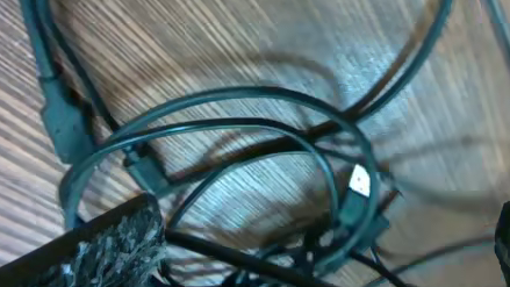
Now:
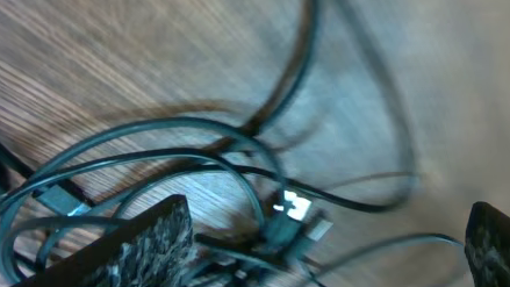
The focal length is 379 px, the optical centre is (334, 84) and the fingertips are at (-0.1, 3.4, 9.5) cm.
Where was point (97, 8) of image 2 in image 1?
out of view
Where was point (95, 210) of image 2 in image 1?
[174, 189]
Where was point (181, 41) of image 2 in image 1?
[301, 9]
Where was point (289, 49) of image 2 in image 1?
[407, 33]
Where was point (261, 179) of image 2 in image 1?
[347, 169]
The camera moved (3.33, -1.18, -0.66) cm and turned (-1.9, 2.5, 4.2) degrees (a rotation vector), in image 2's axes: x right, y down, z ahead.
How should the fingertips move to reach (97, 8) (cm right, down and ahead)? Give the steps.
In image 1: out of view, so can't triangulate
Depth by eye ≈ 11.0 cm
Right of the camera = (x − centre x) × depth / focal length = (97 − 334) × 11.0 / 379 = -6.9 cm
Down from the camera = (y − centre y) × depth / focal length = (8 − 84) × 11.0 / 379 = -2.2 cm
Offset = (right, down, depth) − fingertips = (-6.9, -2.2, 11.0) − (-0.1, 3.4, 9.5) = (-6.8, -5.6, 1.5) cm
Between the fingers? no
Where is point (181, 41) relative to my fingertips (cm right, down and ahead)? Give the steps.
In image 1: (301, 9)
Lens distortion: small
Without the rotation = (301, 9) rotated by (1.9, -2.5, -4.2) degrees = (278, -1)
Shift in x = 278 − 181 = 97 px
Pixels from centre = 278 − 334 = -56 px
Depth = (focal length × move right − pixels from centre × move ahead) / shift = (379 × 3.33 − (-56) × (-0.66)) / 97 = (1262.07 − 36.96) / 97 = 1225.11 / 97 = 12.6 cm
Right of the camera = (x − centre x) × depth / focal length = (181 − 334) × 12.6 / 379 = -5.1 cm
Down from the camera = (y − centre y) × depth / focal length = (41 − 84) × 12.6 / 379 = -1.4 cm
Offset = (right, down, depth) − fingertips = (-5.1, -1.4, 12.6) − (-0.1, 3.4, 9.5) = (-5.0, -4.8, 3.1) cm
Between the fingers? no
